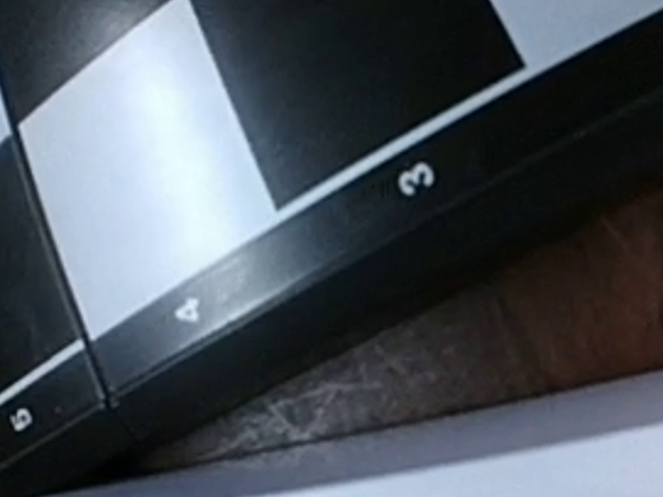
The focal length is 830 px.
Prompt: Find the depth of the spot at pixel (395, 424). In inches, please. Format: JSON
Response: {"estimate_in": 4.0}

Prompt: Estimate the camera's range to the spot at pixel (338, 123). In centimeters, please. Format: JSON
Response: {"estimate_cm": 8.9}

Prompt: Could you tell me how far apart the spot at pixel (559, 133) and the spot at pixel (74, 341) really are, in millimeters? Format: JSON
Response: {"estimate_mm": 65}

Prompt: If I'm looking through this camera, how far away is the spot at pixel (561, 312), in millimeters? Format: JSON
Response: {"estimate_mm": 94}

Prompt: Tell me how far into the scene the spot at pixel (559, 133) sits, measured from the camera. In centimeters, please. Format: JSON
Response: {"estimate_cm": 7.9}

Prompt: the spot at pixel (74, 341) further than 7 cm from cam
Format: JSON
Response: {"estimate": true}

